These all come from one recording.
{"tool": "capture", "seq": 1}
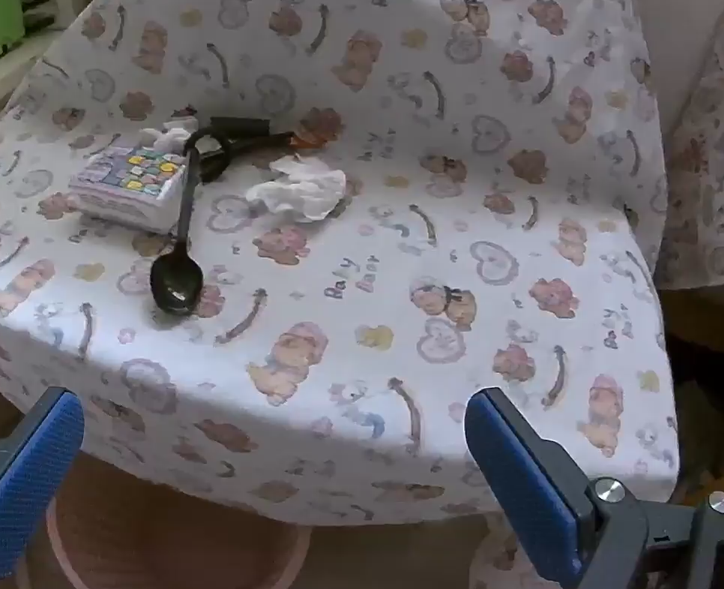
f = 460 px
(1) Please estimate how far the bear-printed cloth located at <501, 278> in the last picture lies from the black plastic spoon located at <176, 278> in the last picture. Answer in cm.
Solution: 18.6 cm
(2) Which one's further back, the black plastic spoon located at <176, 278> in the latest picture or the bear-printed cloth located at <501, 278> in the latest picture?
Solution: the bear-printed cloth
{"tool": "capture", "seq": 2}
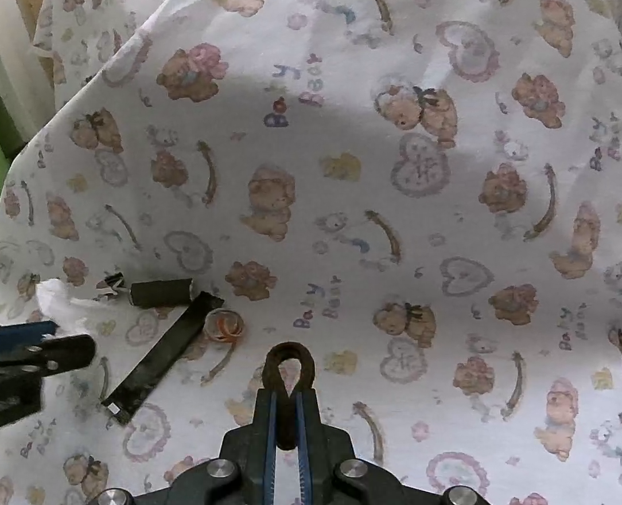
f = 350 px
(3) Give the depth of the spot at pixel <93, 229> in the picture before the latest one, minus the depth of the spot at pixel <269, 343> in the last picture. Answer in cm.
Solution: 6.0 cm
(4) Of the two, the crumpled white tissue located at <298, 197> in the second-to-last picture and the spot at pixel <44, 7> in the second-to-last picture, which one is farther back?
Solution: the spot at pixel <44, 7> in the second-to-last picture
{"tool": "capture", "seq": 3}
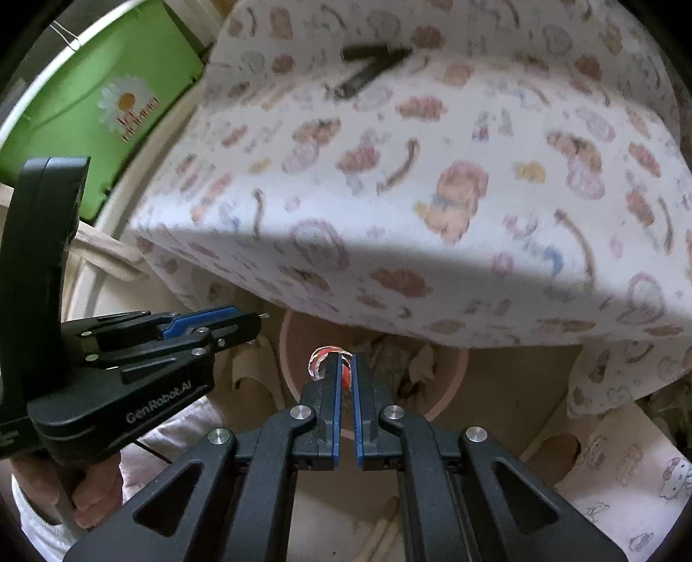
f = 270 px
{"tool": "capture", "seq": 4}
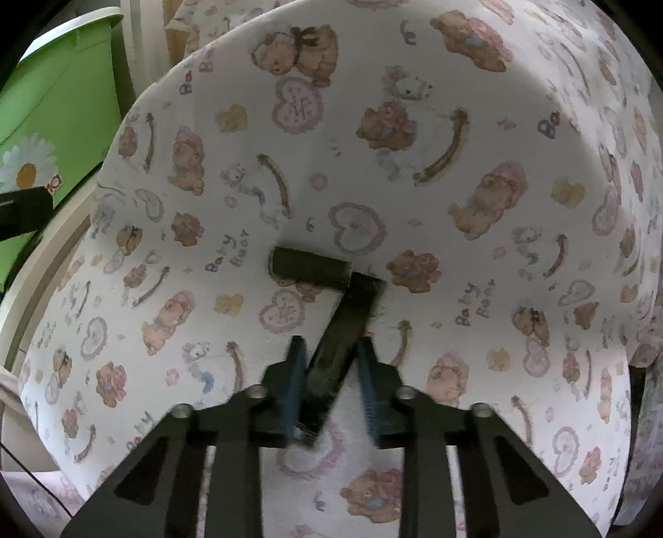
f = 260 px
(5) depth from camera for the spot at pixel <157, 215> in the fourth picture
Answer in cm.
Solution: 17.2 cm
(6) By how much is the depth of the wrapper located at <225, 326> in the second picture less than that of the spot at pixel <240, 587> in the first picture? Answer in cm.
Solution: 26.0 cm
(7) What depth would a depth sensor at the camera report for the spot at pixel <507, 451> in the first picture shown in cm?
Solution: 9.2 cm
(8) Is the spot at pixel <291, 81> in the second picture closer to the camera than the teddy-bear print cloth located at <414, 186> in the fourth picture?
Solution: no
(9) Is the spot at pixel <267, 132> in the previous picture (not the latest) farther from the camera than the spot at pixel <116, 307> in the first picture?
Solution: no
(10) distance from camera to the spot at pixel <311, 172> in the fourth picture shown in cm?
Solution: 11.9 cm
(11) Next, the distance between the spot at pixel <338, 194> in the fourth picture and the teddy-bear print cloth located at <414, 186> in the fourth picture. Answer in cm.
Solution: 3.9 cm
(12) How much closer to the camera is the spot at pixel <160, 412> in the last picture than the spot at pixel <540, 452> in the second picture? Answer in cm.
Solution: 2.9 cm
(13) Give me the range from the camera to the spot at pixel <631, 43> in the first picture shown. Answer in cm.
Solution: 28.6 cm
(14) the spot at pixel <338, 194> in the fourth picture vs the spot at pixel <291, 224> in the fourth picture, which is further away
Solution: the spot at pixel <291, 224> in the fourth picture
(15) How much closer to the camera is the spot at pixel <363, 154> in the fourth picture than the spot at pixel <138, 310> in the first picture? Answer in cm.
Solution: 11.9 cm
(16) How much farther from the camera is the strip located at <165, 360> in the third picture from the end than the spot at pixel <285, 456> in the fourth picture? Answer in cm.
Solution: 9.5 cm
